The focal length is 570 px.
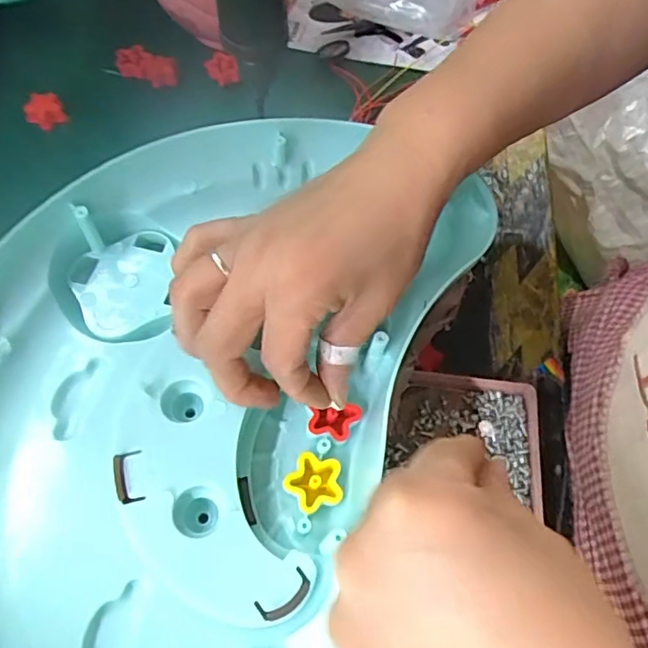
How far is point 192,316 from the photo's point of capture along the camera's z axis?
0.789ft

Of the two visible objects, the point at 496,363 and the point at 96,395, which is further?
the point at 496,363

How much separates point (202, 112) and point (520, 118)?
0.833 feet

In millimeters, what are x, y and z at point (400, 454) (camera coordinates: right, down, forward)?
(41, 70, 305)

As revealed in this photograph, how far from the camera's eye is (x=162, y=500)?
24.1 centimetres

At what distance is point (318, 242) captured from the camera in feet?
0.702

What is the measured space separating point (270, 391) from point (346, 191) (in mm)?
94

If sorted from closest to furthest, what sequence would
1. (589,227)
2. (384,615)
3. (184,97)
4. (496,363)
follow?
1. (384,615)
2. (496,363)
3. (184,97)
4. (589,227)

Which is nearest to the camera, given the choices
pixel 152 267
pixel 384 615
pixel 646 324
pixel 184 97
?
pixel 384 615

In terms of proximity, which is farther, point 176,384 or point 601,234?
point 601,234

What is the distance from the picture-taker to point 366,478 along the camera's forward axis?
26.3 cm

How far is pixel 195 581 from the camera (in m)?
0.229

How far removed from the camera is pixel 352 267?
8.67 inches

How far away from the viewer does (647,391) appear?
0.206 metres

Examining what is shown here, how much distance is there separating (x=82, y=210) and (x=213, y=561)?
0.577ft

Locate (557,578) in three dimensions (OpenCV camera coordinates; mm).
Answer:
(57, 63, 140)

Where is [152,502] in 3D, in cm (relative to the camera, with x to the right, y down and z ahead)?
(-7.2, 7.5, 24.0)

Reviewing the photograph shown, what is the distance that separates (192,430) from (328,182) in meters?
0.125

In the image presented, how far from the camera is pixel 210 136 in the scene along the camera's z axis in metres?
0.309

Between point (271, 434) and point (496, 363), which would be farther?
point (496, 363)

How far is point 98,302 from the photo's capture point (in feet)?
0.955

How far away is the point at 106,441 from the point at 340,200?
0.482ft

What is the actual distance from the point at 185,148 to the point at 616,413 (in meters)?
0.245
